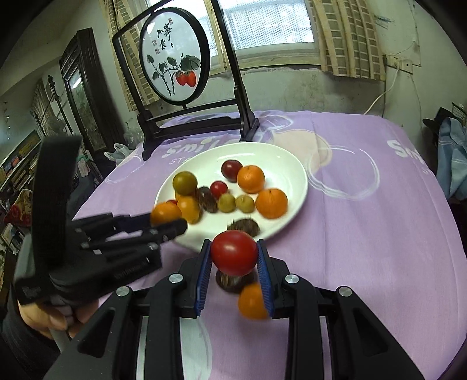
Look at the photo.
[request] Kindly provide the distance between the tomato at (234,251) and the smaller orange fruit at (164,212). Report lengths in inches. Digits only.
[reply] 4
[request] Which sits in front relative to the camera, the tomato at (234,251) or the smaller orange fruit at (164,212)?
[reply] tomato
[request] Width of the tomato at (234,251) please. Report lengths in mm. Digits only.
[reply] 29
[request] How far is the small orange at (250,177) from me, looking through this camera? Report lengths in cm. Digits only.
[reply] 27
